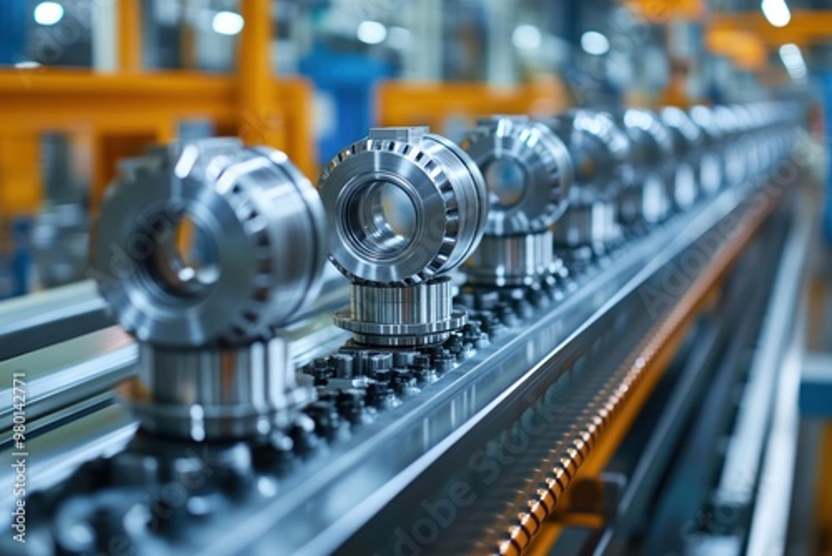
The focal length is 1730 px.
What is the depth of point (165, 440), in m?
0.889
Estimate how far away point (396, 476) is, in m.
0.877
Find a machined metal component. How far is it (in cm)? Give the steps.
Position in the image: (212, 287)
Edges: (208, 140), (212, 440)
Size in the image = √((212 − 208)² + (440 − 140)²) = 300 px
Actual size ≈ 15.0 cm
Depth = focal length × actual size / size in the image = 1730 × 15.0 / 300 = 86.5 cm
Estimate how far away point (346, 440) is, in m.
0.901
